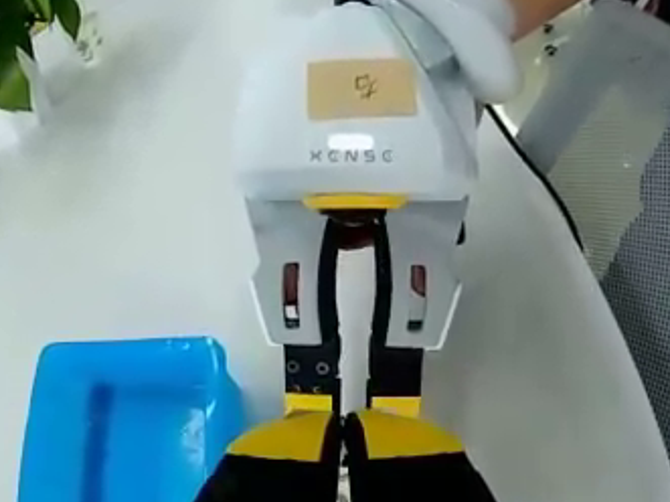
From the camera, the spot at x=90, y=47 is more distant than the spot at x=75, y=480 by 35.9 cm.
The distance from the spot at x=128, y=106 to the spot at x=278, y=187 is 47.9 cm.
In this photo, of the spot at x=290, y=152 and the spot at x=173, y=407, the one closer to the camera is the spot at x=290, y=152.
